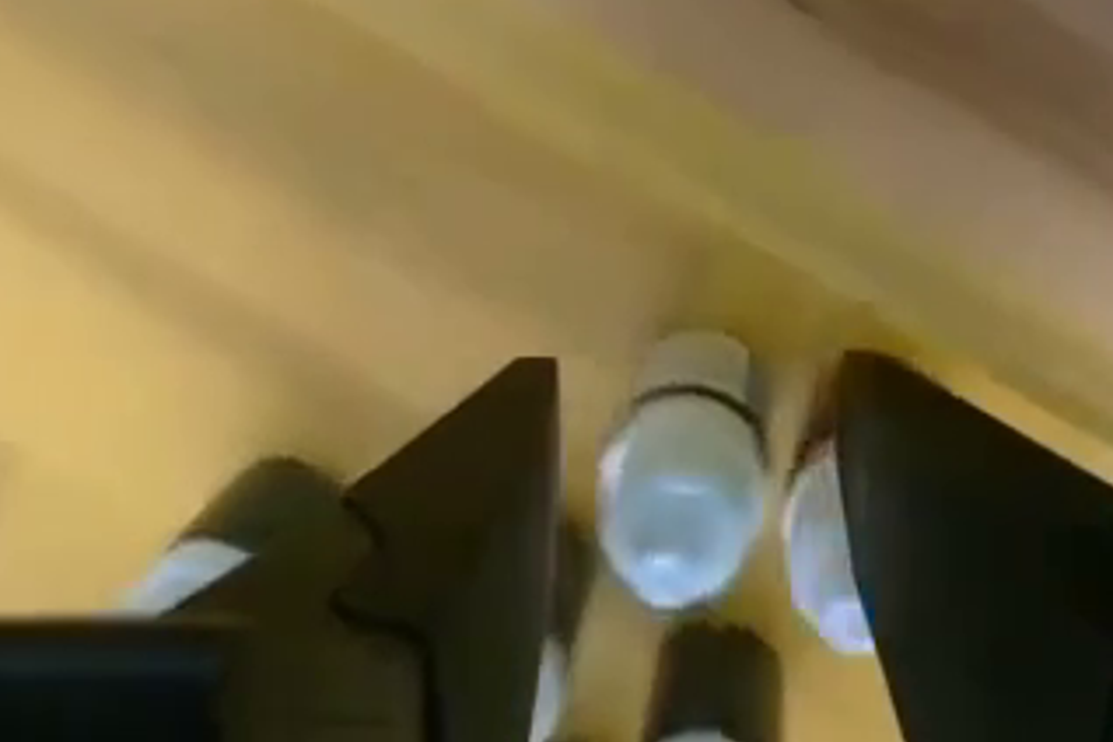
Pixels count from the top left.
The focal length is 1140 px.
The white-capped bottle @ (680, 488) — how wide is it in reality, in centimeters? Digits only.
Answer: 1.8
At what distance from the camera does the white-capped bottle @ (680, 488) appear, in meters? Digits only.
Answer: 0.115
